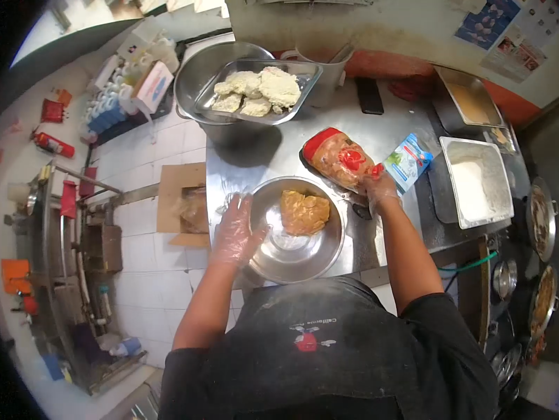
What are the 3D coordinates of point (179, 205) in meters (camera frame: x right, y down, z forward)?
(-0.546, -0.026, 1.074)

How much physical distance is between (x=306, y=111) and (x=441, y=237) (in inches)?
23.23

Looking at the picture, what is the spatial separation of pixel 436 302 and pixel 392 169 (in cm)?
41.2

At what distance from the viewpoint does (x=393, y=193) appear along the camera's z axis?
1.448 ft

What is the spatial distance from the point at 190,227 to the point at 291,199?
0.773 meters

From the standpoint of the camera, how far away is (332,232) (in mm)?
523

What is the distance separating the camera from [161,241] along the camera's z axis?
1392mm

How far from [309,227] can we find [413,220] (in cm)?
33.1

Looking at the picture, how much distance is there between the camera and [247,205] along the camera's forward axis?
0.472 metres

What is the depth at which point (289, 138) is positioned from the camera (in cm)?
61.5

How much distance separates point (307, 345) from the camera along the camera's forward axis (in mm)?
225

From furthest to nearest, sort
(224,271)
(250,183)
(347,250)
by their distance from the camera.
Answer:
1. (250,183)
2. (347,250)
3. (224,271)

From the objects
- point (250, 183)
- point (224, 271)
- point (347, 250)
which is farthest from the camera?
point (250, 183)

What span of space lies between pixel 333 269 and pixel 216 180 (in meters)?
0.412

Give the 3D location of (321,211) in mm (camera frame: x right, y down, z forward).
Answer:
(102, 3, 521)

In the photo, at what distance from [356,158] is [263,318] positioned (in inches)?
17.02

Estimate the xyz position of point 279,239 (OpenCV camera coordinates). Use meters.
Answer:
(-0.001, 0.081, 0.576)

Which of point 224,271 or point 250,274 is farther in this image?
point 250,274

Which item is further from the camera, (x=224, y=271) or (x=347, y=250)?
(x=347, y=250)

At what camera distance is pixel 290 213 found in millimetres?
540

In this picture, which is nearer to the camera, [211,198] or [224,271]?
[224,271]

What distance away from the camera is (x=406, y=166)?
560mm

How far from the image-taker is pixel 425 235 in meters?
0.550
